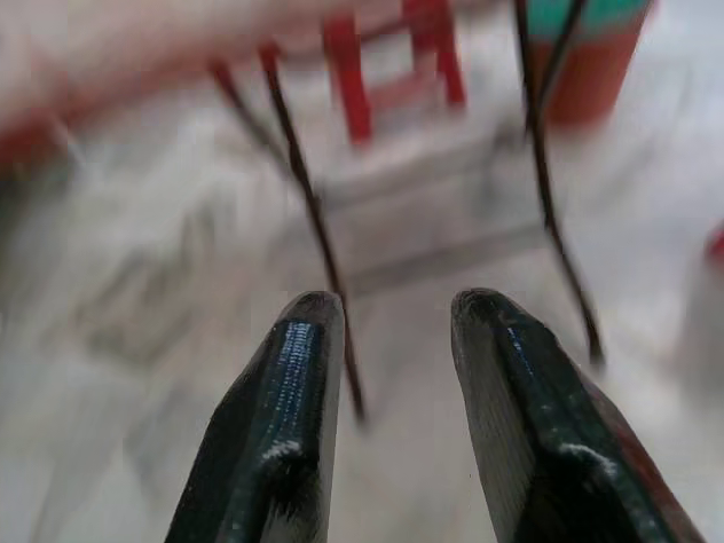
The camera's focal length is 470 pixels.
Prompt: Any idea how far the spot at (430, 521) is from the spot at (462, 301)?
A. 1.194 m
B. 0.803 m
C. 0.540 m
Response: B

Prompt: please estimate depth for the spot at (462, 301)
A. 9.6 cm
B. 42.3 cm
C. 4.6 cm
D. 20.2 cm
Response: A

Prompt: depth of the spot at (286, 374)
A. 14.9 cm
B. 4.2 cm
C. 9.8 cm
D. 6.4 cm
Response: D

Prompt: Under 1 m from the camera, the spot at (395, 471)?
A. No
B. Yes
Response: B

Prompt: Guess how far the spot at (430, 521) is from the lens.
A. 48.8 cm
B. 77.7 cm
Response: B

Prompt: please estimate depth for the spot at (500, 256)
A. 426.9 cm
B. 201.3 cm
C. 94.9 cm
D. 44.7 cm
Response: C

